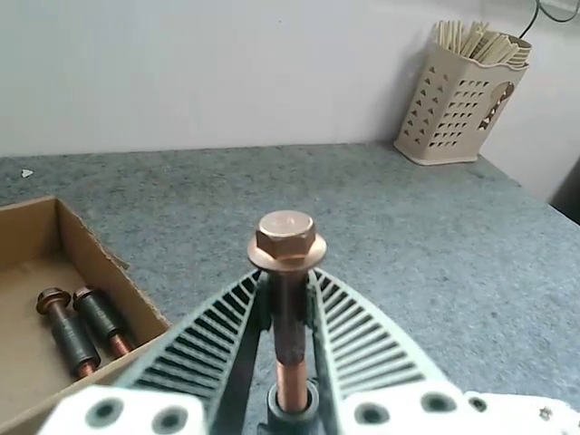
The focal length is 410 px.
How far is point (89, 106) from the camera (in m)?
0.413
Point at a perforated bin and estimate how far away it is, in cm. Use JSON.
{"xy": [462, 95], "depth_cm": 58.6}
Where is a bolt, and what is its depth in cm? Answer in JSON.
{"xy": [91, 303], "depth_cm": 27.2}
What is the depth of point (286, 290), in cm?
12.0
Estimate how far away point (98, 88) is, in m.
0.406
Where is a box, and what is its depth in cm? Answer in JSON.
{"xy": [49, 249], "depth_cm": 31.5}
